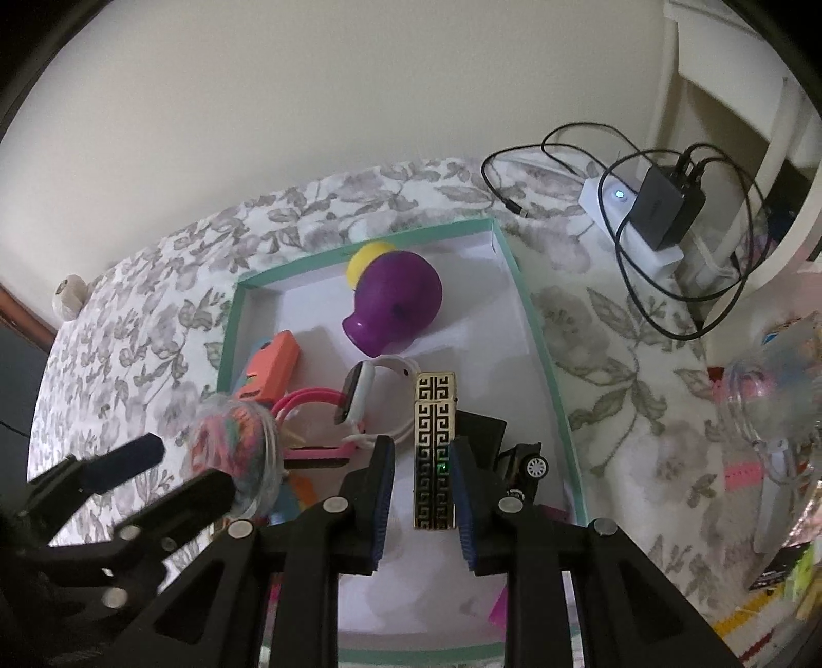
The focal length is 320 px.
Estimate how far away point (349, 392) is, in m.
0.171
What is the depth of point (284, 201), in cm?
33.9
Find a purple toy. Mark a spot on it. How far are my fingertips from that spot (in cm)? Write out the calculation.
Where the fingertips would meet: at (419, 449), depth: about 12.9 cm
Purple toy: at (398, 295), depth: about 18.4 cm
Ahead = object depth - fingertip depth = 18.4 - 12.9 = 5.5 cm
Right of the fingertips: about -1.2 cm
Down from the fingertips: about -7.6 cm
Distance = sqrt(ahead^2 + right^2 + down^2) = sqrt(5.5^2 + (-1.2)^2 + (-7.6)^2) = 9.5 cm
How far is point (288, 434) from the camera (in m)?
0.188
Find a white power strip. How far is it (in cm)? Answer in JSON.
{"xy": [617, 200], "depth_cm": 22.0}
